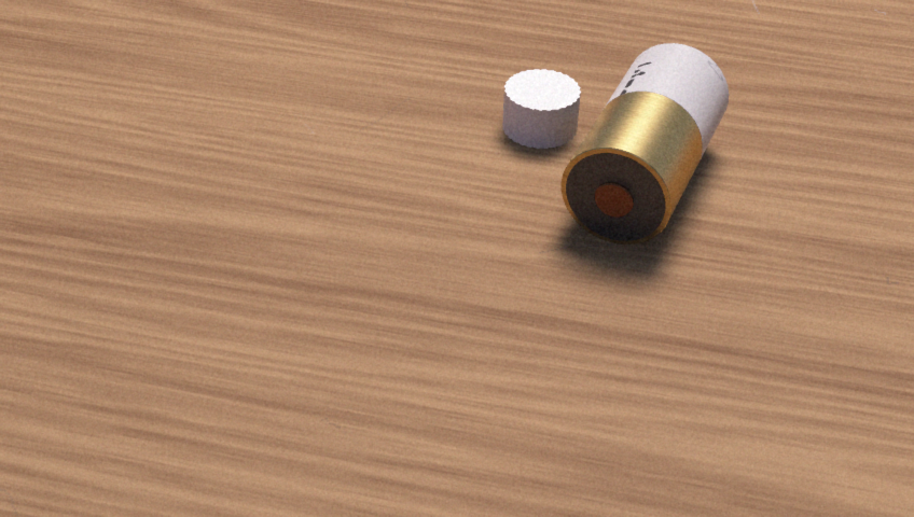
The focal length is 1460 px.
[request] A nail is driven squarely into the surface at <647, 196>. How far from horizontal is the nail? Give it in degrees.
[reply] 0
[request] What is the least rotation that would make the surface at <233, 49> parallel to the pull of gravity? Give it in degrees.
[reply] 90
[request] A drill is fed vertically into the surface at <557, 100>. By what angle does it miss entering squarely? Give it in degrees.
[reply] 0
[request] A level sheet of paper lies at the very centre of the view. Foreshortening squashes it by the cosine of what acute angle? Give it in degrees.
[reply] 51
